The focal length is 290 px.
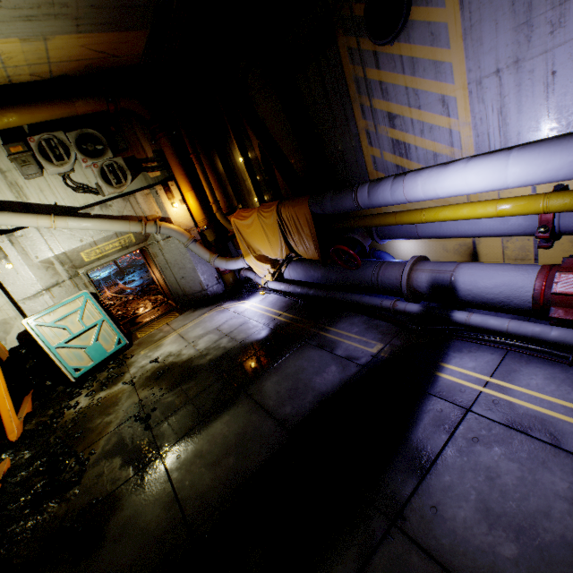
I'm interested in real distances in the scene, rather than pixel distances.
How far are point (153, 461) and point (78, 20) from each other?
8.41 m

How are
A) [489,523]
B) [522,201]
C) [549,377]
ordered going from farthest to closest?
[522,201]
[549,377]
[489,523]

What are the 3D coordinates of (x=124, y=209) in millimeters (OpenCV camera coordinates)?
(-4847, -2296, 8594)

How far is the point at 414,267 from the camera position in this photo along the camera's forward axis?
5.24m

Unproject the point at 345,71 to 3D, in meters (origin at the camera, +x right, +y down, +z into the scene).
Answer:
(1.13, -4.16, 5.54)

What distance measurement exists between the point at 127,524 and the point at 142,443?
1301 mm

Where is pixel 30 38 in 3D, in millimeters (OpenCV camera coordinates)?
(-5168, -5005, 5793)

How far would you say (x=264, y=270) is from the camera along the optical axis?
29.3ft

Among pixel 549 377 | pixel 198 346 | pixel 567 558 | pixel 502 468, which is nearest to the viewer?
pixel 567 558

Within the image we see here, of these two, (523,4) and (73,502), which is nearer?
(523,4)

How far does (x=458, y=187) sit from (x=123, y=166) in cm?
848

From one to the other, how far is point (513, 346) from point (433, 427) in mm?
1668

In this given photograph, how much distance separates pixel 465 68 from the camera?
4180mm

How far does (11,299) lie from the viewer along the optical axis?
24.9ft

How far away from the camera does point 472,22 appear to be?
12.8 feet

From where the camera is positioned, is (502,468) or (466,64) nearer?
(502,468)

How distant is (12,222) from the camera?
703 centimetres

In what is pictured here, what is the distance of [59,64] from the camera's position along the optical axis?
6898 millimetres

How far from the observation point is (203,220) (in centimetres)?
962

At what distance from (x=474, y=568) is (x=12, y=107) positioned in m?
11.1

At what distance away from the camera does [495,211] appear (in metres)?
3.80

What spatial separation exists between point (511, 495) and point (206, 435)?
3682 millimetres

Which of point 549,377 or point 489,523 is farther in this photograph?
point 549,377
